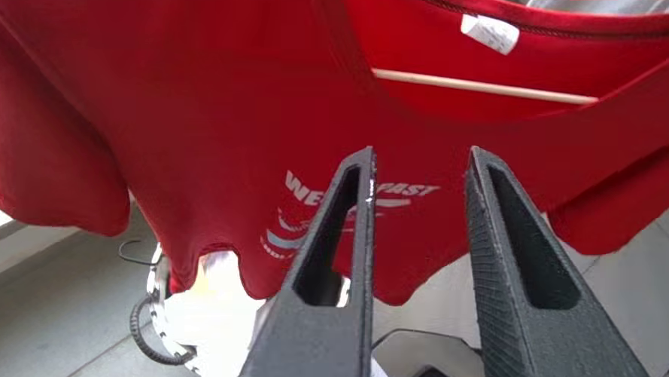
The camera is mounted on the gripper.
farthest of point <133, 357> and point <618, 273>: Point <618, 273>.
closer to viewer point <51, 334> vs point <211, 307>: Point <211, 307>.
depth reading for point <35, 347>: 1.13 meters.
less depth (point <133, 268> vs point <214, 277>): Point <214, 277>.
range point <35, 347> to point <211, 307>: 0.51 meters.
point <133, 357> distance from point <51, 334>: 0.18 meters.
